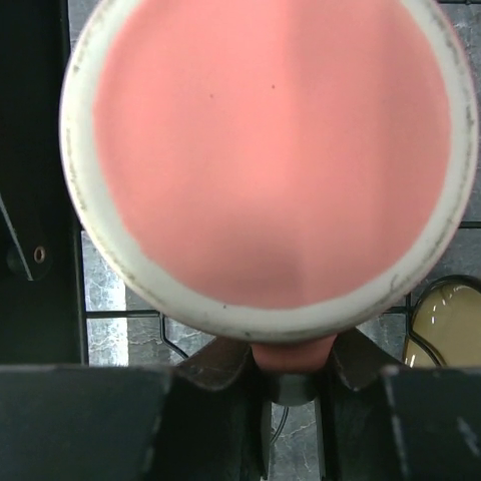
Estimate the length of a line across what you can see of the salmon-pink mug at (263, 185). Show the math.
True size ≈ 6.2 cm
Edges: (68, 185), (471, 185)
Size in pixels = 471 - 68 = 403 px
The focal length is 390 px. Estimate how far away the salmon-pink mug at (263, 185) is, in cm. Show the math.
Distance from the camera = focal length · true size / size in pixels = 390 · 6.2 / 403 = 6.0 cm
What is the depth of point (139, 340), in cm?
18.9
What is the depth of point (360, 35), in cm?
6.0
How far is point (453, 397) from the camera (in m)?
0.03
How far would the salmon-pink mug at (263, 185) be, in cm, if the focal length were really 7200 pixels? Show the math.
Distance from the camera = focal length · true size / size in pixels = 7200 · 6.2 / 403 = 110.8 cm
